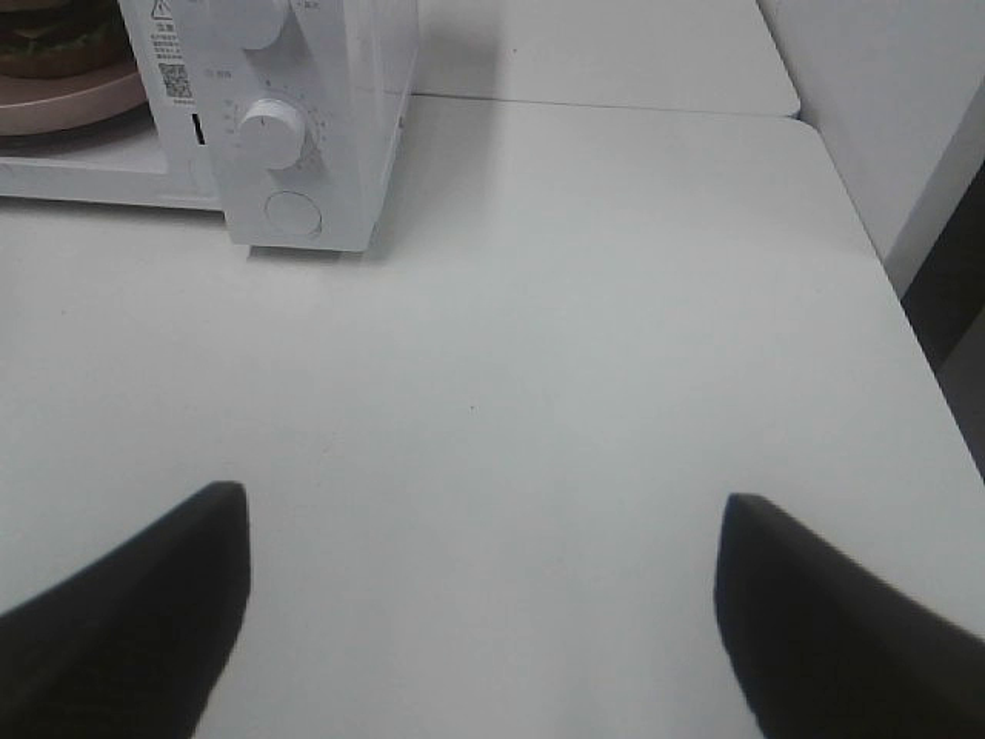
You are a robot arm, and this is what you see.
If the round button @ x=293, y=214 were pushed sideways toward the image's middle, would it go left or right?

right

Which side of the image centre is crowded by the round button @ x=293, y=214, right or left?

left

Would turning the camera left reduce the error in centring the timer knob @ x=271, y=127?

yes

